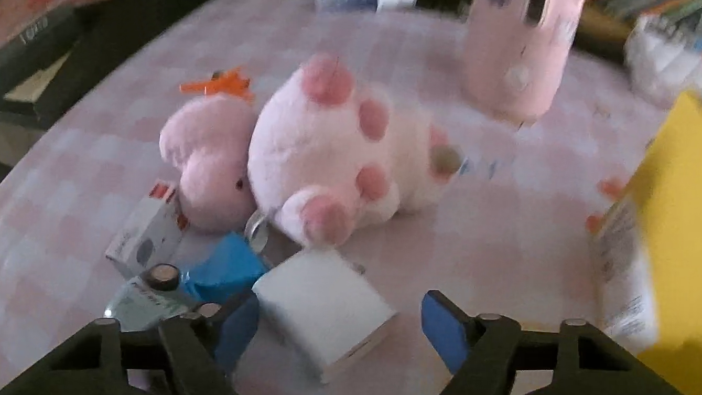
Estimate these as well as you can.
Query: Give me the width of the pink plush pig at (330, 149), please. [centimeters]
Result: 8.9 centimeters
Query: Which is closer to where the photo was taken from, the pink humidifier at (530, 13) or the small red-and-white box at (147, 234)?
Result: The small red-and-white box
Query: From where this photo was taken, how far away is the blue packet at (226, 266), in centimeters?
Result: 17.7 centimeters
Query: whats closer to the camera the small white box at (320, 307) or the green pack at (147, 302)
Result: The green pack
